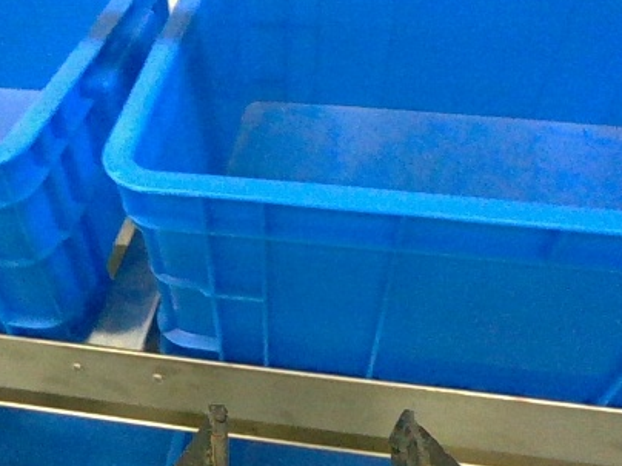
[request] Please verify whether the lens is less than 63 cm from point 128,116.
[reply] Yes.
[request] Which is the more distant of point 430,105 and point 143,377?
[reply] Point 430,105.
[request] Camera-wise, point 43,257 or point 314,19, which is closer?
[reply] Point 43,257.
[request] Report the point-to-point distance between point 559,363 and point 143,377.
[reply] 25.0 cm.
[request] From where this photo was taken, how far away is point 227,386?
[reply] 38.8 cm.
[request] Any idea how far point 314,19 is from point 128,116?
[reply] 27.8 cm.
